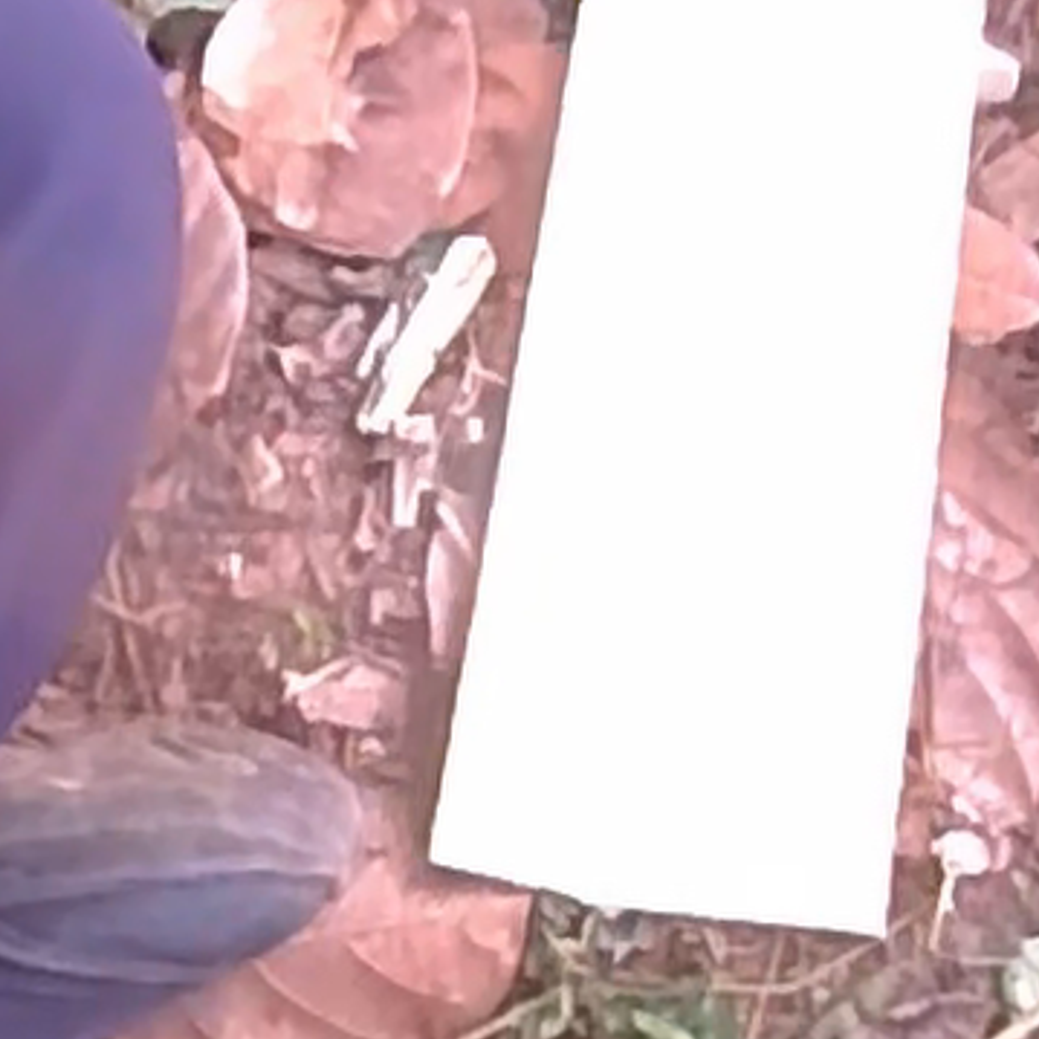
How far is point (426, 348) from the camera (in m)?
0.504
